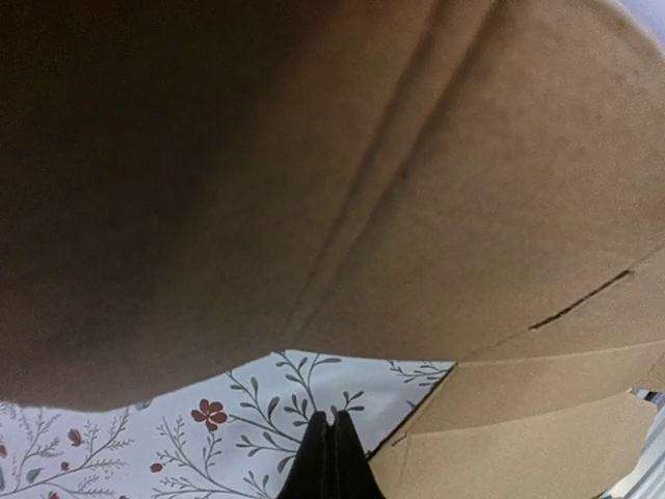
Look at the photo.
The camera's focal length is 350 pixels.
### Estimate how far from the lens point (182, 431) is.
About 17.1 cm from the camera.

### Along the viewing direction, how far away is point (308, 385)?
About 18.4 cm from the camera.

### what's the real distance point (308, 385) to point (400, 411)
It comes to 5.4 cm.

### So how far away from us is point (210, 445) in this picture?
Point (210, 445) sits about 17.0 cm away.

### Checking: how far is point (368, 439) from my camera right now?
Close to 17.6 cm.

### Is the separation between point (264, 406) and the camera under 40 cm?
yes

